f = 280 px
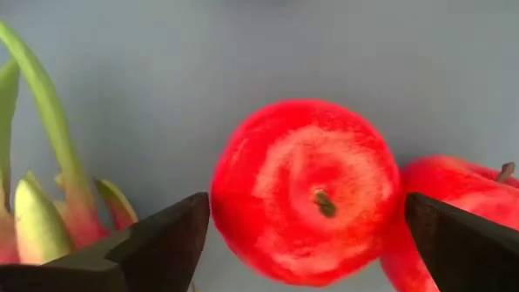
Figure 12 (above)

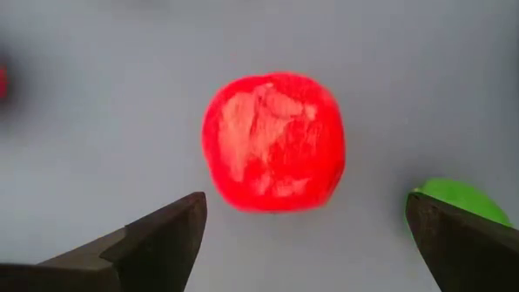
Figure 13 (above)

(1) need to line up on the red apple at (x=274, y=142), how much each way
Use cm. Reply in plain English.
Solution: 1.3 cm to the left and 2.0 cm up should do it.
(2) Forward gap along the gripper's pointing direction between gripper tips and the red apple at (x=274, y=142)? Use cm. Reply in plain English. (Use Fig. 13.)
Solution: Looks like 2.3 cm.
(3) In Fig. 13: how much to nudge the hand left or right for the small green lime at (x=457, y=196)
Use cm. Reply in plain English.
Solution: 9.2 cm to the right, roughly.
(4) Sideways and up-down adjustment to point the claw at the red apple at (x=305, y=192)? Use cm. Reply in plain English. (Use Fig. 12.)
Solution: Approximately 0.2 cm to the left and 1.5 cm up.
